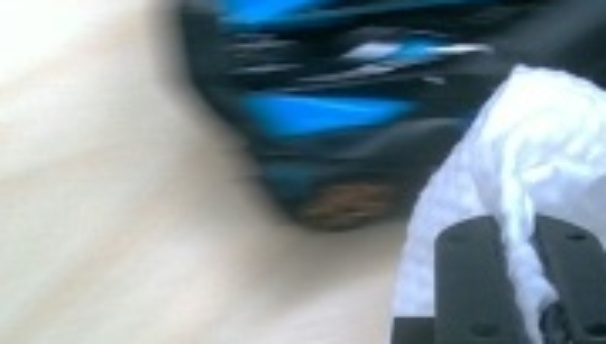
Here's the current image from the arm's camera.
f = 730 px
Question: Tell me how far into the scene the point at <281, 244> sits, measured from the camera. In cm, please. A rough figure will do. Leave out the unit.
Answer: 17

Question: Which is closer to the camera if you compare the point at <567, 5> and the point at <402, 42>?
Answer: point at <567, 5>

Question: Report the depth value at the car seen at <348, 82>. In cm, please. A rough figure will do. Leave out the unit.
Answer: 16

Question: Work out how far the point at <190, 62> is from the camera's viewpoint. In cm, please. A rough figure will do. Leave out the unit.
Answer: 15

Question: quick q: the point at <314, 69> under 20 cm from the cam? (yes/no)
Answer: yes

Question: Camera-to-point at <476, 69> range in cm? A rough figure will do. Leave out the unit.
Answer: 15

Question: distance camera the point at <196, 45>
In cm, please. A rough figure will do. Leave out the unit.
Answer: 16

